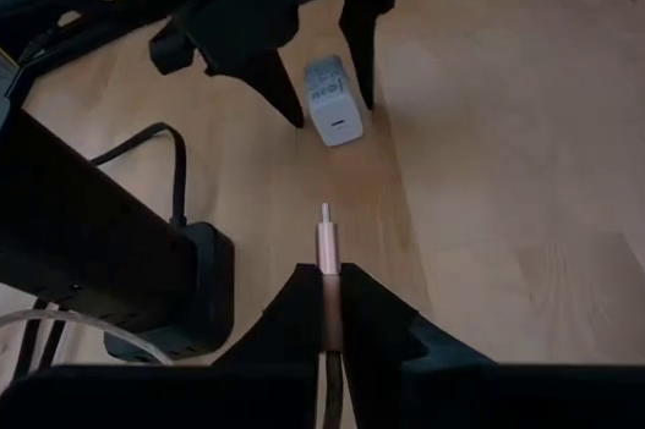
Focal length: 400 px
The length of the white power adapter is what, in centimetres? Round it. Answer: 6 cm.
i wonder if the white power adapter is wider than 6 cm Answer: No.
